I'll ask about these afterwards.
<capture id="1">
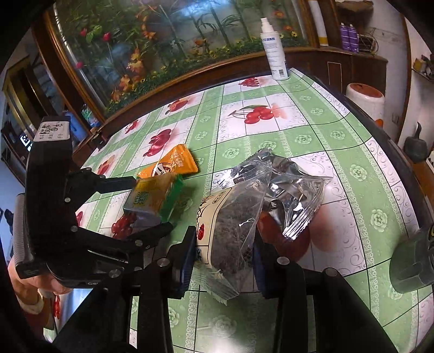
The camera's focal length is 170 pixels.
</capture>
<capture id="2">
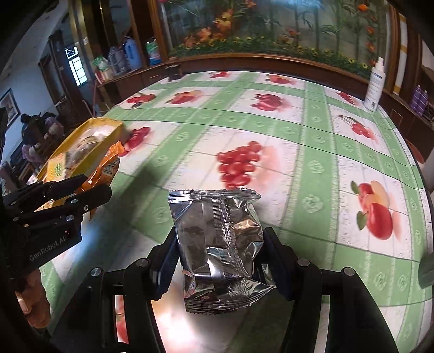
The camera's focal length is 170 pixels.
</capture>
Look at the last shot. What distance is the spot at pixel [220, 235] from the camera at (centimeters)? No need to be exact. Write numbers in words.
ten centimetres
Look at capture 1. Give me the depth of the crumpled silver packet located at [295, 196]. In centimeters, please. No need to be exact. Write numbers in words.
twelve centimetres
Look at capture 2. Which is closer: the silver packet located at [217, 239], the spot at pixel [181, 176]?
the silver packet located at [217, 239]
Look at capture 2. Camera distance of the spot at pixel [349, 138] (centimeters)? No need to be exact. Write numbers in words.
twenty-two centimetres
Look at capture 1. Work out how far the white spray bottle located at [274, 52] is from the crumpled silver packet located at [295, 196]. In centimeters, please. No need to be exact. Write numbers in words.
thirty-six centimetres
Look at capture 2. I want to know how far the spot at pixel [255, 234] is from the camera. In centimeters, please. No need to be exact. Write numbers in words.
ten centimetres
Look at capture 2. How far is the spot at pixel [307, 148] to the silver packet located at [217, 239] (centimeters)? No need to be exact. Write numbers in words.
nineteen centimetres
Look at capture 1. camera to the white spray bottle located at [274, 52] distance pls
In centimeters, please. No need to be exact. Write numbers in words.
twenty-eight centimetres
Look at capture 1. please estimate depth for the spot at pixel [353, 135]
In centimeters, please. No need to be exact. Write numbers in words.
sixteen centimetres
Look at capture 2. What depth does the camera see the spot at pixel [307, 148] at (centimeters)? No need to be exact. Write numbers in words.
twenty-one centimetres
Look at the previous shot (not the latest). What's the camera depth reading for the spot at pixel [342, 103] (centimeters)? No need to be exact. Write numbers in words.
nineteen centimetres
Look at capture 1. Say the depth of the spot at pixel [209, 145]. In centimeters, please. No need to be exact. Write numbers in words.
twenty-five centimetres
